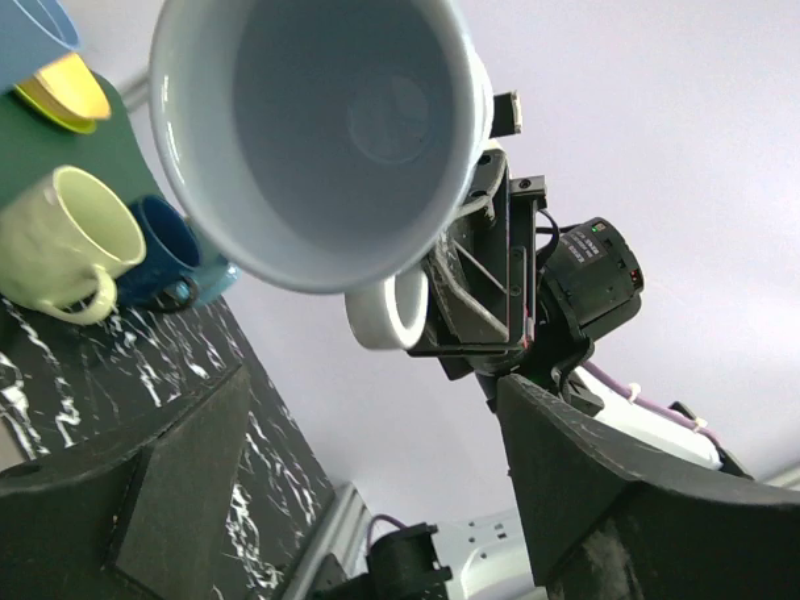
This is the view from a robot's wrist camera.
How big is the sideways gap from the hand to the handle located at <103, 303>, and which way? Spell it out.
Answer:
left eight inches
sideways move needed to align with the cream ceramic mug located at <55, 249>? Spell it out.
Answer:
left nine inches
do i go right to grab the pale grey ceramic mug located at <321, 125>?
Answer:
no
